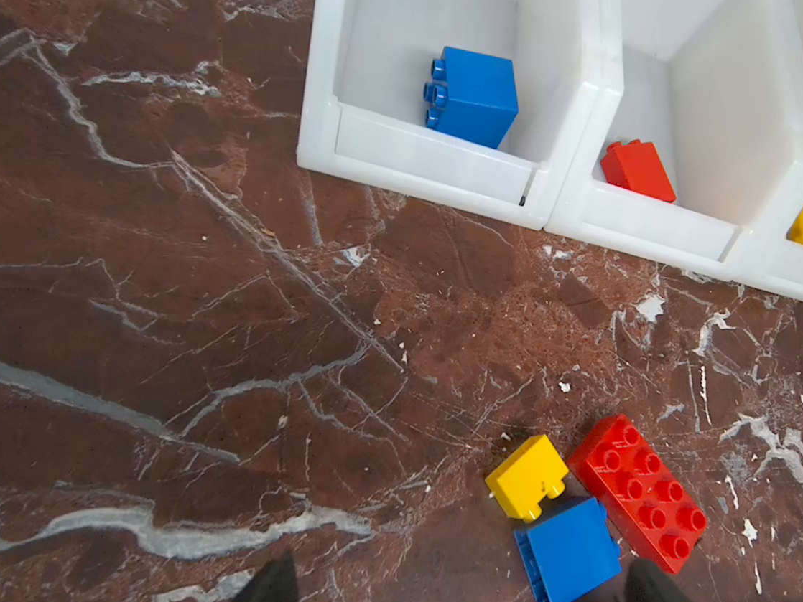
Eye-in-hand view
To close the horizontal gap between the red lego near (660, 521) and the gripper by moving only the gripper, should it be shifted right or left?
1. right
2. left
1.
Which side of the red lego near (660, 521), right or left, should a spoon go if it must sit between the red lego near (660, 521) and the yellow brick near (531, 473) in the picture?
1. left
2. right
1.
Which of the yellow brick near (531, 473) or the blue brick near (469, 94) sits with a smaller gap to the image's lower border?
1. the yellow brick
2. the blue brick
1.
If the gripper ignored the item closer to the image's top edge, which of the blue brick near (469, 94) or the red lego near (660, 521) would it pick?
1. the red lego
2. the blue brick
1.
